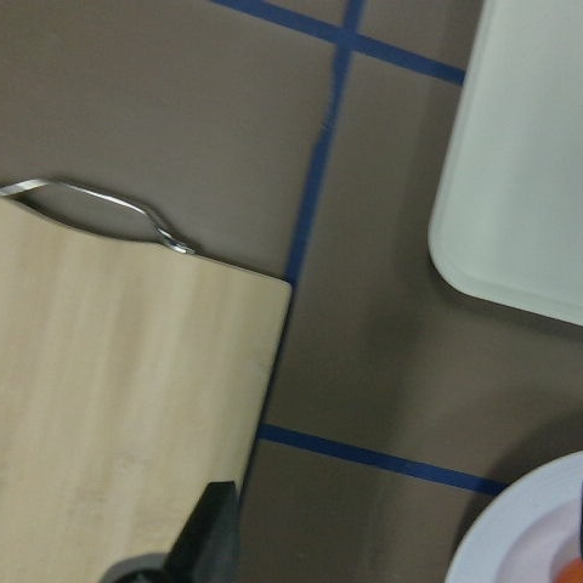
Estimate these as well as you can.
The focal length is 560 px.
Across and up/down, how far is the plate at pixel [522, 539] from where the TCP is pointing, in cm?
right 9.7 centimetres; down 13.1 centimetres
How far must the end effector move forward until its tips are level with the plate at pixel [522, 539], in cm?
20.4 centimetres
